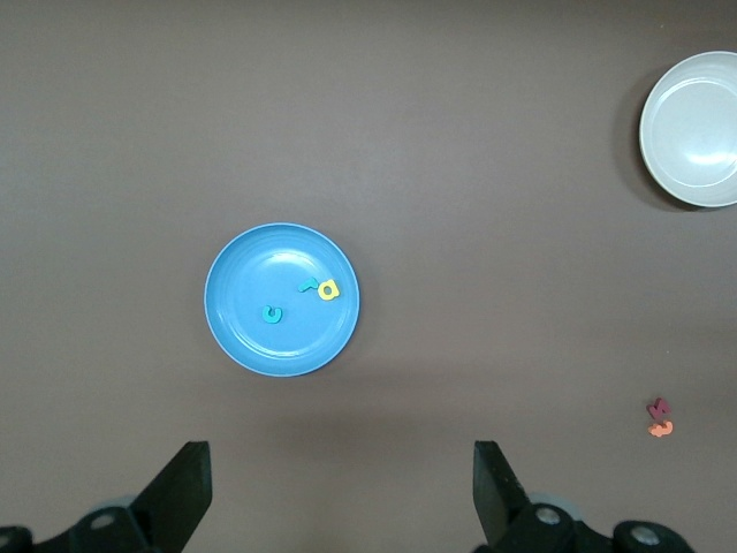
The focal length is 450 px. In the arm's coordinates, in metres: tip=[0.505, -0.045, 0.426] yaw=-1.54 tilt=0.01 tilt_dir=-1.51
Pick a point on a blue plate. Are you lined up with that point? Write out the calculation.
Blue plate: at (280, 331)
Spot straight below the gripper: (360, 302)
Offset right in the image ~ -0.106 m
Offset up in the image ~ -0.038 m
Image right, in the arm's axes = (cos(yaw), sin(yaw)) = (cos(-1.54), sin(-1.54)) = (0.031, -1.000)
Image up, in the arm's axes = (-sin(yaw), cos(yaw)) = (1.000, 0.031)
Move = offset right * image right + offset up * image up = -0.106 * (0.031, -1.000) + (-0.038) * (1.000, 0.031) = (-0.041, 0.105) m
Goal = tip + move = (0.505, -0.045) + (-0.041, 0.105) = (0.464, 0.060) m
Length of the move = sqrt((-0.041)**2 + 0.105**2) = 0.113 m
Lined up (within 0.02 m)? 0.113 >= 0.02, so no
